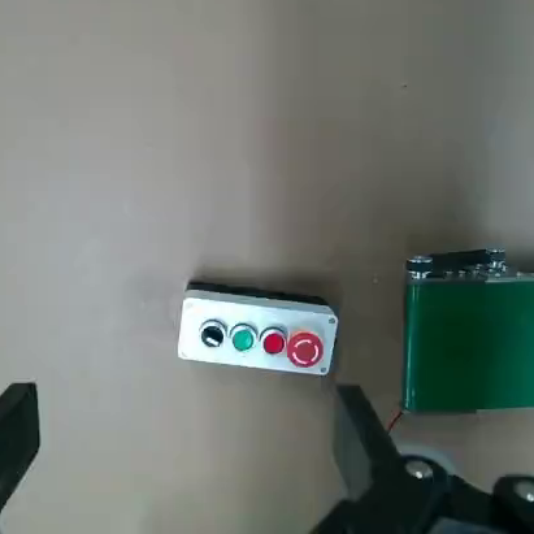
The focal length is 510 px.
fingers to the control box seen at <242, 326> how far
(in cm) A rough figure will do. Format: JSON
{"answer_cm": 39}
